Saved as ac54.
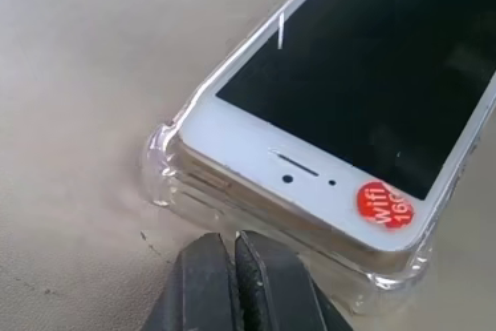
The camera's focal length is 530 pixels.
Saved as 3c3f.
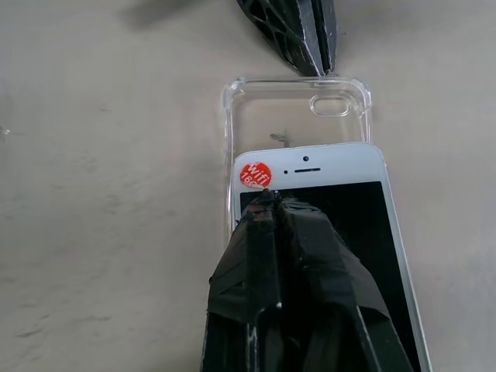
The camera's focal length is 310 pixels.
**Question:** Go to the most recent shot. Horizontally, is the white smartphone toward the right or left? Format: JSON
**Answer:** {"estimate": "right"}

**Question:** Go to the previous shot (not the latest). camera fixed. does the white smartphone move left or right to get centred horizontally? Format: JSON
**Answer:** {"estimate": "left"}

